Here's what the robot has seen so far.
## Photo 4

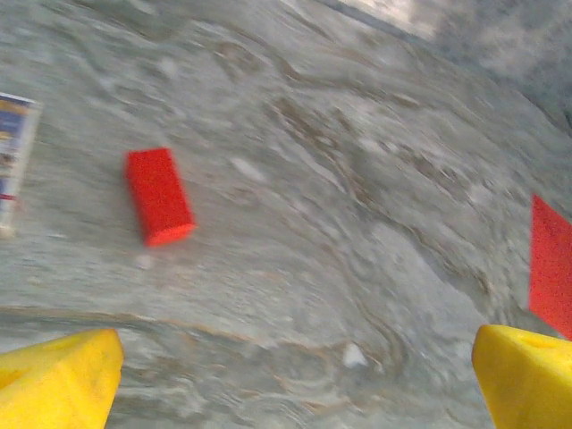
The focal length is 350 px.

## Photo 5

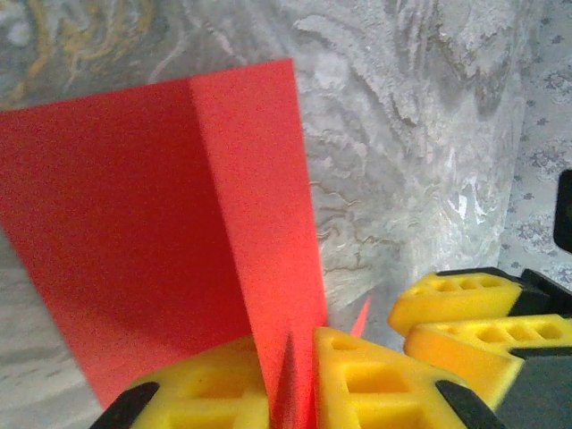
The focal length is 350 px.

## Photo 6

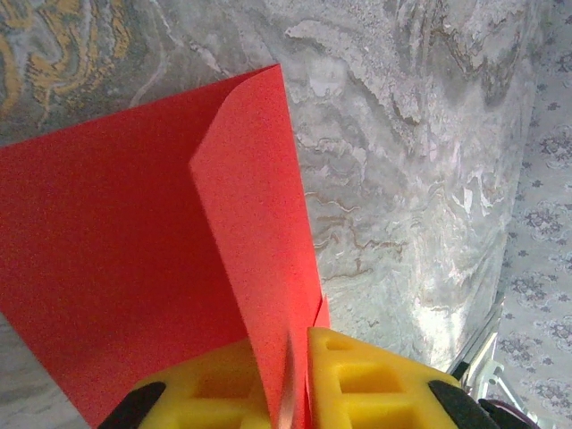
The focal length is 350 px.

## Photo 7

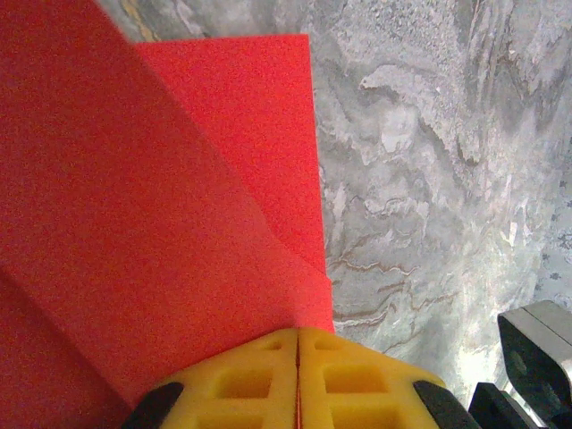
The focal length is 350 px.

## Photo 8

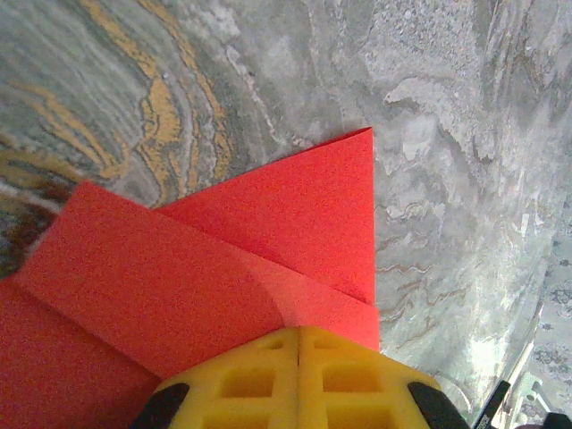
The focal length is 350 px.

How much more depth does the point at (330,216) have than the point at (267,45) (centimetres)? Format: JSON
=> {"estimate_cm": 2.2}
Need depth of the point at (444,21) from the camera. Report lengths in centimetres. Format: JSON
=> {"estimate_cm": 11.5}
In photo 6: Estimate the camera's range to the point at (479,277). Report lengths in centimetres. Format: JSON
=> {"estimate_cm": 42.0}
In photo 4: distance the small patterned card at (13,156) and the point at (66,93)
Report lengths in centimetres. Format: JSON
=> {"estimate_cm": 7.2}
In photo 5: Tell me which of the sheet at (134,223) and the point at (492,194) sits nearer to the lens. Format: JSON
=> {"estimate": "sheet at (134,223)"}
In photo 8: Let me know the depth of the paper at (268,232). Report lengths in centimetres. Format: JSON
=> {"estimate_cm": 7.7}
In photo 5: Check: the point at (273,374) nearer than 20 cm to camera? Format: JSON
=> {"estimate": true}
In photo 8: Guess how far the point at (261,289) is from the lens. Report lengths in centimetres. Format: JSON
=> {"estimate_cm": 7.7}
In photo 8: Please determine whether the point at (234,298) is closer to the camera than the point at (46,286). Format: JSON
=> {"estimate": false}
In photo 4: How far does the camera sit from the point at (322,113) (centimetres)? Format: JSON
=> {"estimate_cm": 37.0}
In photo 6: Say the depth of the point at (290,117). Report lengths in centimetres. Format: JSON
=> {"estimate_cm": 12.7}
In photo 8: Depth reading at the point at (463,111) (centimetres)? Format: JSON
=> {"estimate_cm": 14.4}
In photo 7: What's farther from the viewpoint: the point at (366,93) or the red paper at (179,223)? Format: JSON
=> {"estimate": "point at (366,93)"}
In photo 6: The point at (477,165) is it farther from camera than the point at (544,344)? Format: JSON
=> {"estimate": false}
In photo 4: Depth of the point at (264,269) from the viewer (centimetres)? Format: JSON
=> {"estimate_cm": 27.7}
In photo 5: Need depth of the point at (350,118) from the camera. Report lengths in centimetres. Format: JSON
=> {"estimate_cm": 16.2}
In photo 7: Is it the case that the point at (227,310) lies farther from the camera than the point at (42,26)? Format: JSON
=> {"estimate": true}
